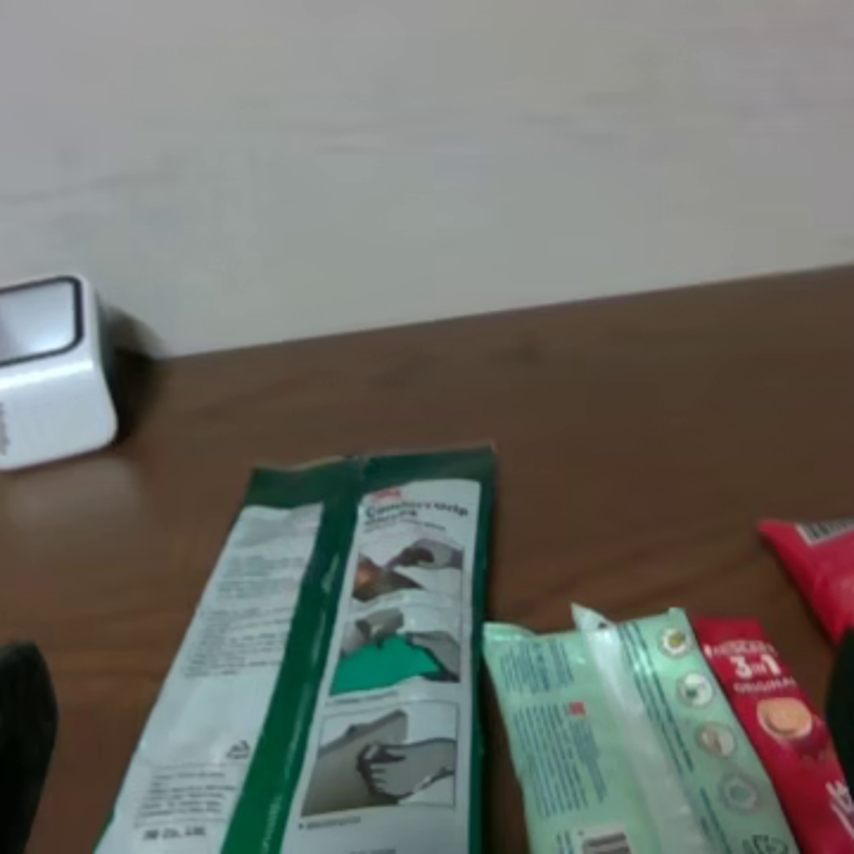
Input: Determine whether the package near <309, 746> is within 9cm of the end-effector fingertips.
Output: Nope.
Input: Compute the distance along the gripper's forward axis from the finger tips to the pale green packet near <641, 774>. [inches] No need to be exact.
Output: That'd be 4in.
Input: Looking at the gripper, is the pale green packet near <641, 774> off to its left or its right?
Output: Right.
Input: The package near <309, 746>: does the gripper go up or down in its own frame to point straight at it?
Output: In gripper coordinates, pointing straight at the package near <309, 746> requires the gripper to move down.
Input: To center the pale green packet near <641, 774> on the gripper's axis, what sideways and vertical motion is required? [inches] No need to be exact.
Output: The gripper should go 3in to the right and 5in down.
